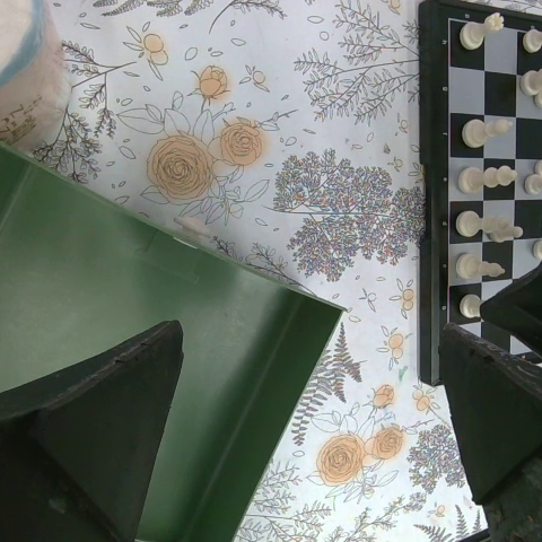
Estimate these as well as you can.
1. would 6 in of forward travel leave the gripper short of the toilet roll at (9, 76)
No
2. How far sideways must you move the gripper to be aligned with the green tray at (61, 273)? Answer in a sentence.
The off-center distance of the green tray at (61, 273) from the gripper centerline is 5.5 in left.
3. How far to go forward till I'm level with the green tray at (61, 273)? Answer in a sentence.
Counting only the direction the gripper points, the green tray at (61, 273) is ahead of the jaw tips by 3.1 in.
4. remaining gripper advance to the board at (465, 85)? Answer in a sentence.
Ignoring sideways offset, the board at (465, 85) is ahead of the fingertips along the gripper's axis by 9.0 in.
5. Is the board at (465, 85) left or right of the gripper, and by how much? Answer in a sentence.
The side-to-side move that centers the gripper on the board at (465, 85) is 4.4 in right.
